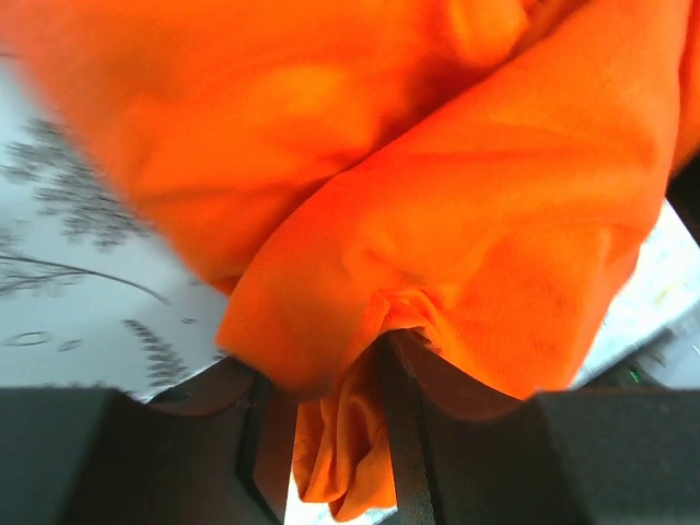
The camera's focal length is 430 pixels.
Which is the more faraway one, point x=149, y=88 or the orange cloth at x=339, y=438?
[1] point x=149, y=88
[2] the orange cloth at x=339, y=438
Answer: 2
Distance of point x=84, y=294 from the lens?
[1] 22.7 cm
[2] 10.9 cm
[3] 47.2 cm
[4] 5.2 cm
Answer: 2
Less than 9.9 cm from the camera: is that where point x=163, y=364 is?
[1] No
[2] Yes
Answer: 1
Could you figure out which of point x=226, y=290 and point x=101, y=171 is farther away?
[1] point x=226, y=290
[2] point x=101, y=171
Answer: 1
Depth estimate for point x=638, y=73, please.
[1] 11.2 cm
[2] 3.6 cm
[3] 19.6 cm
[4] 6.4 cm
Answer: 1
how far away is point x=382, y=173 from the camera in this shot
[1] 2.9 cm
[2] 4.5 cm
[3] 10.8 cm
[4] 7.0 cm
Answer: 3
